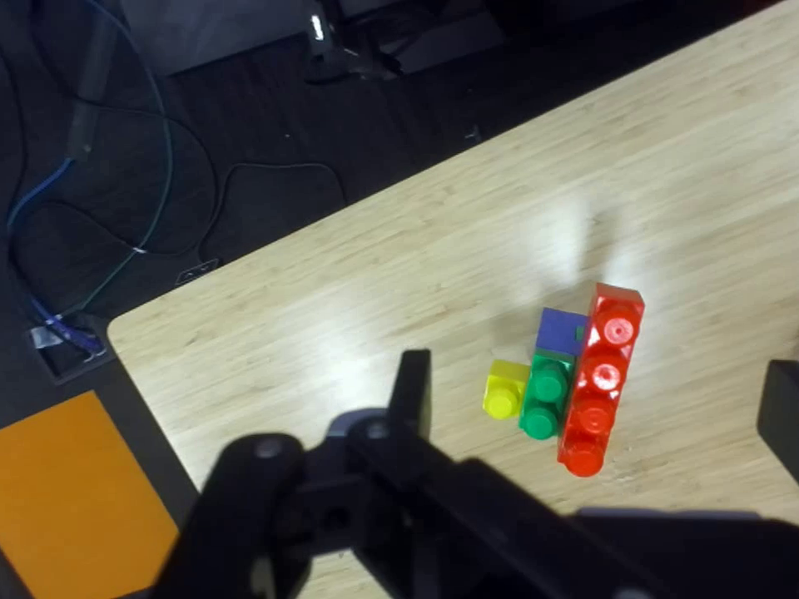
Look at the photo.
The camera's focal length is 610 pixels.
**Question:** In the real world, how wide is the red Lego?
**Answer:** roughly 3.3 centimetres

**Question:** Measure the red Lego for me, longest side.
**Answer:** roughly 13.7 centimetres

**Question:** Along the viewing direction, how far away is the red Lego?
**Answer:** roughly 39.9 centimetres

